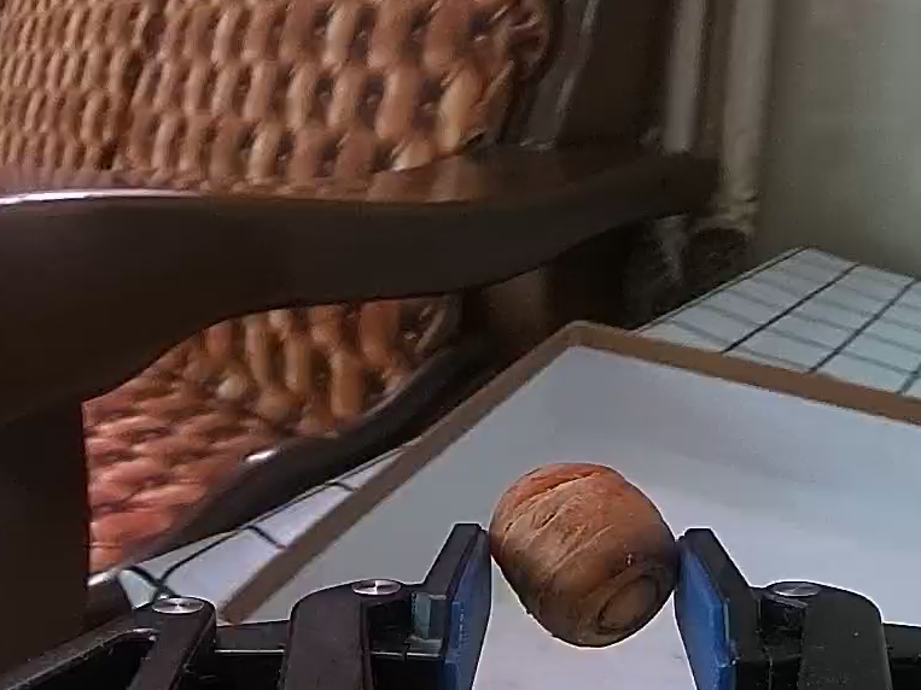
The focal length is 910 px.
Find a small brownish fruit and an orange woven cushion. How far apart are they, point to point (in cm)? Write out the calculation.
Small brownish fruit: pixel (588, 553), depth: about 13.7 cm
Orange woven cushion: pixel (159, 466), depth: about 58.4 cm
Gap across the image: about 30.7 cm
Depth gap = 58.4 - 13.7 = 44.7 cm
Total distance = sqrt(gap across the image^2 + depth gap^2) = sqrt(30.7^2 + 44.7^2) = 54.2 cm
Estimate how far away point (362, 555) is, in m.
0.235
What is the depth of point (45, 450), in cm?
29.8
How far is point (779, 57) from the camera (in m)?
0.707
